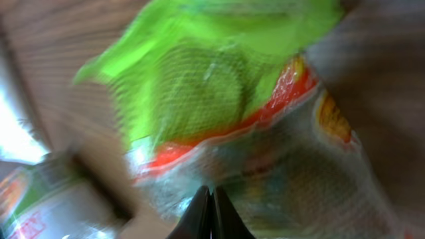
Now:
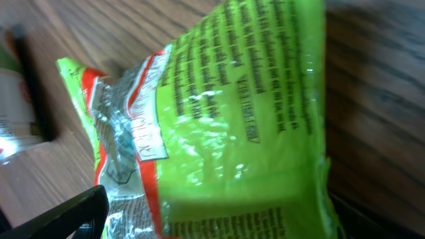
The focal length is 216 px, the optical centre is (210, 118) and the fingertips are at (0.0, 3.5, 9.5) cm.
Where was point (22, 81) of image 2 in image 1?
[91, 185]
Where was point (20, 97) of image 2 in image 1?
[96, 197]
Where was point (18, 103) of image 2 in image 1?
[98, 202]
